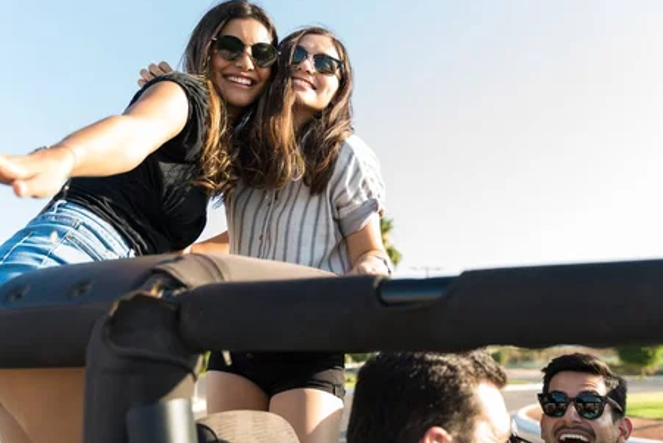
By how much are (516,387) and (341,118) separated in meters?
22.3

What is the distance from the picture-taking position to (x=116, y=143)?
168 cm

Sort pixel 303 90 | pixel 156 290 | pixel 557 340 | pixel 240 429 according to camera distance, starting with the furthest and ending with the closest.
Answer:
pixel 303 90 → pixel 240 429 → pixel 156 290 → pixel 557 340

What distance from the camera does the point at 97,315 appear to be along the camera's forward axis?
1.19 metres

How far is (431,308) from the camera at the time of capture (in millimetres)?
1031

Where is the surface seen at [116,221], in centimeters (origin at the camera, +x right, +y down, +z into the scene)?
(-42, 0, 202)

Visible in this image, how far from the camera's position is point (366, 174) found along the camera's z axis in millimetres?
2664

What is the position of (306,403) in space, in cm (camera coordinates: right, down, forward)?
(-5, 40, 225)

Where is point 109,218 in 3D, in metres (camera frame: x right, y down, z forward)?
(-0.43, -0.01, 2.00)

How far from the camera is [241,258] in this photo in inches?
50.3

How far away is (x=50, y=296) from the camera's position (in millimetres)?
1256

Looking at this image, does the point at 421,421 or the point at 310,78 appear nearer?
the point at 421,421

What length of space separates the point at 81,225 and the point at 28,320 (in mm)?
684

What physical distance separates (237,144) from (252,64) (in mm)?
204

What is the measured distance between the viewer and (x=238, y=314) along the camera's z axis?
1.12 m

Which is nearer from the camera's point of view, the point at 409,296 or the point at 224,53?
the point at 409,296

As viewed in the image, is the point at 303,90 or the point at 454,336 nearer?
the point at 454,336

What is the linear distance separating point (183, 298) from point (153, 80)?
973mm

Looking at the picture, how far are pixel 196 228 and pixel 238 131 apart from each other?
35cm

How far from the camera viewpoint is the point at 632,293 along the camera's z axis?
3.07 feet

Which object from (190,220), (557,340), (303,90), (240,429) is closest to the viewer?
(557,340)

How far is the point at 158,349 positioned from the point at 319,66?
5.49 ft

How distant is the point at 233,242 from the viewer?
8.85 feet
